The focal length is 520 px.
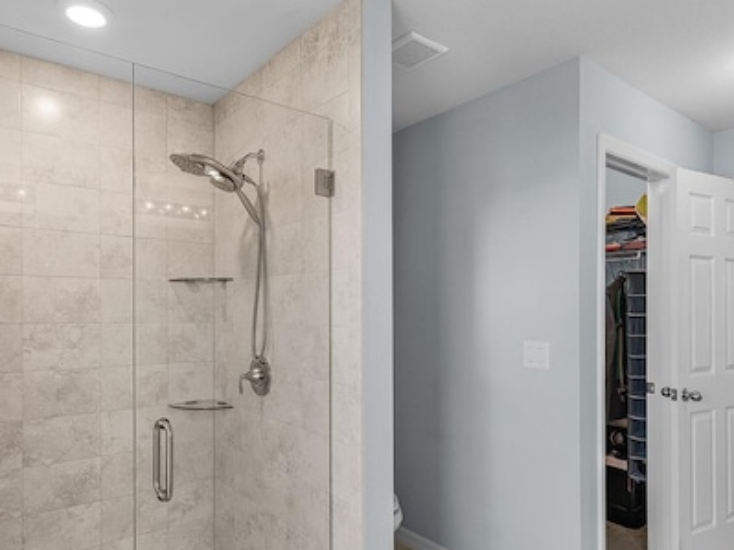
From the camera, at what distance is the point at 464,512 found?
2.71m

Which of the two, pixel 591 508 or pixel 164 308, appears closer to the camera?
pixel 164 308

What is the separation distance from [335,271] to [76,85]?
1.10 metres

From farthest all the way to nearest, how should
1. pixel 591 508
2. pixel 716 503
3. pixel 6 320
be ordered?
pixel 716 503 > pixel 591 508 > pixel 6 320

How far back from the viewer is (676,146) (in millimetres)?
3103

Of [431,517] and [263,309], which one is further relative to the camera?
[431,517]

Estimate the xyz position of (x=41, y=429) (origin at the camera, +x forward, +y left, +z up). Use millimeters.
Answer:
(1628, 1081, -513)

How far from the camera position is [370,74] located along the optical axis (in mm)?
1871

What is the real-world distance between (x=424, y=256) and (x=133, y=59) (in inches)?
69.8

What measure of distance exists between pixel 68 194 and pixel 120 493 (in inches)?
39.5

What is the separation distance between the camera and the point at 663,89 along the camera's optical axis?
2.82m

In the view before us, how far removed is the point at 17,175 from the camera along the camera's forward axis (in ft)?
5.11

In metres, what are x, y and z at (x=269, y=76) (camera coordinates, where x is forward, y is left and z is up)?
(2.34, 0.44, 0.86)

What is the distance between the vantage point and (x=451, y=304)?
2902 millimetres

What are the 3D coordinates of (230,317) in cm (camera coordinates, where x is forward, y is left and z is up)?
(177, 47, -15)

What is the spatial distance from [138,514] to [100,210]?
3.34 ft

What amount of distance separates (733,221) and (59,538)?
3.61 metres

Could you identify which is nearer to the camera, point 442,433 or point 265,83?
point 265,83

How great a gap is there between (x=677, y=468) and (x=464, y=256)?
1530 mm

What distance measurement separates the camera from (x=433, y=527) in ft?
9.47

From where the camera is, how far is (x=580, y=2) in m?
2.04

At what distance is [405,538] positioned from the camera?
120 inches

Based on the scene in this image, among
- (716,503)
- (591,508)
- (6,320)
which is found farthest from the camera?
(716,503)
